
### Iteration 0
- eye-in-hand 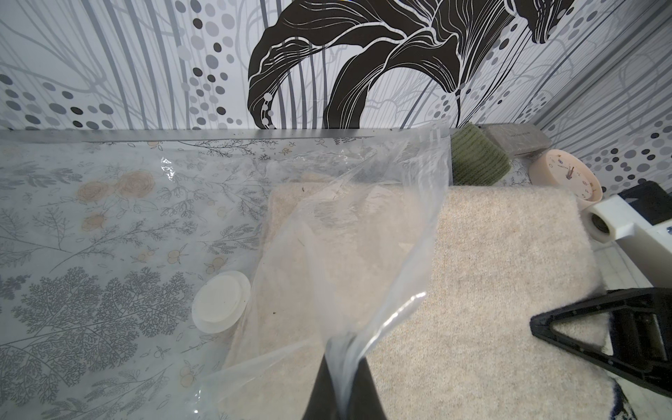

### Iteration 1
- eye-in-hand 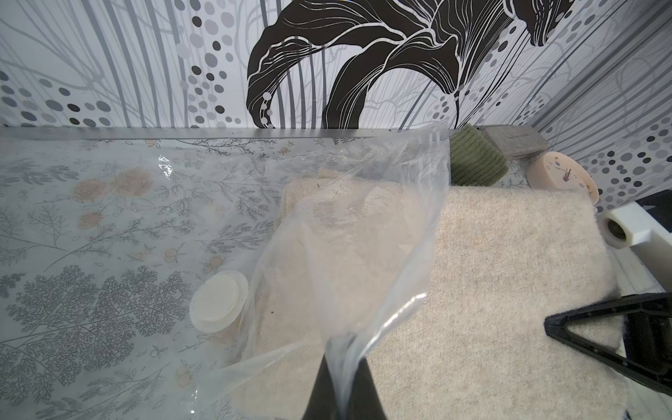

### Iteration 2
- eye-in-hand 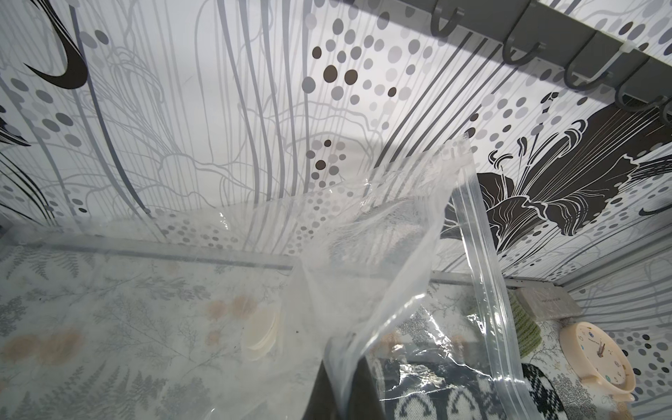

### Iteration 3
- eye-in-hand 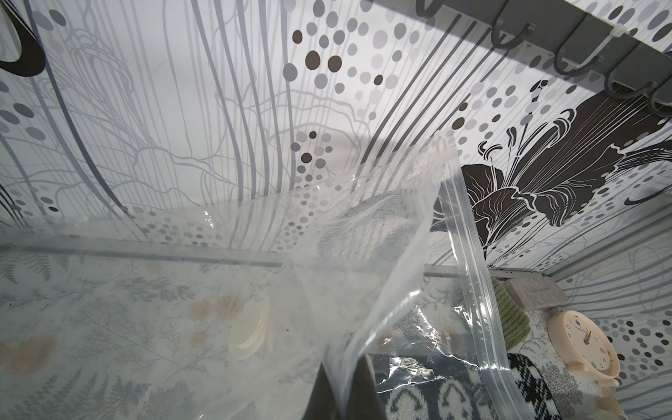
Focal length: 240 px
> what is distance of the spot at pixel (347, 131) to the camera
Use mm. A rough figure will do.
297
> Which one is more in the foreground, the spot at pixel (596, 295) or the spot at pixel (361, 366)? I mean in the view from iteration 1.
spot at pixel (361, 366)
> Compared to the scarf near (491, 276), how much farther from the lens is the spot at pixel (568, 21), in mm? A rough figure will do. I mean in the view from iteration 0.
186
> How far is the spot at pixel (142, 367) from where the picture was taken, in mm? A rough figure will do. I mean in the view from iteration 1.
215
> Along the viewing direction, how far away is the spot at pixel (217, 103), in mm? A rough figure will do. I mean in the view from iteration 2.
260
